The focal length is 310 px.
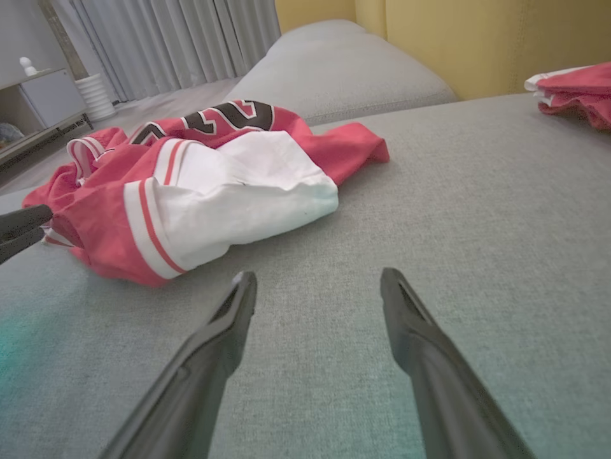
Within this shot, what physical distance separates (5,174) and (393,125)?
2.836 metres

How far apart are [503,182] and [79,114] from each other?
3.308 meters

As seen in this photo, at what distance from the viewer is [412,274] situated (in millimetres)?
177

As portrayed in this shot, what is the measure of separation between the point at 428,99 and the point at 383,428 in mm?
622

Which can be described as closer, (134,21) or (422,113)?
(422,113)

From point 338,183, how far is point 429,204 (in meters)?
0.068

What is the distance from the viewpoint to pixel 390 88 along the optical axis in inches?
24.83

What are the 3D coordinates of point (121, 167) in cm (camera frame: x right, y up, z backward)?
(-13.3, 4.5, -23.2)

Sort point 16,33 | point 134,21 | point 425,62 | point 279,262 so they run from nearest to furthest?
point 279,262 → point 425,62 → point 16,33 → point 134,21

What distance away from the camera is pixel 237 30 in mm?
3358

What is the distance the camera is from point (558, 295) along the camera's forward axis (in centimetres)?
15.0

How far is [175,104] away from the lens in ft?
9.571

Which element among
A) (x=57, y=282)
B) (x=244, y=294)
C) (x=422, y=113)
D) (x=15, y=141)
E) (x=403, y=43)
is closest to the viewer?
(x=244, y=294)

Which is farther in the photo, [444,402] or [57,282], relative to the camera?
[57,282]

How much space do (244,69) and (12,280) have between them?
3765 mm

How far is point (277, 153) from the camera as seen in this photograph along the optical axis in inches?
9.26

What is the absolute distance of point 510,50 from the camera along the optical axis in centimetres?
51.9

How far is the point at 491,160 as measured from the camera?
0.255 metres

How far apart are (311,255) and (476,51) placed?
2.021ft

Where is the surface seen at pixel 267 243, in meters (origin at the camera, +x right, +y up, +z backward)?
(-0.026, -0.010, -0.221)

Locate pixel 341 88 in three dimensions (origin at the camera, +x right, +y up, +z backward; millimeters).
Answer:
(74, 286, -661)

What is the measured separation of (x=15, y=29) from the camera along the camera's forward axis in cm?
256.2

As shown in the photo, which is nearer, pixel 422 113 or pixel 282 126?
pixel 282 126
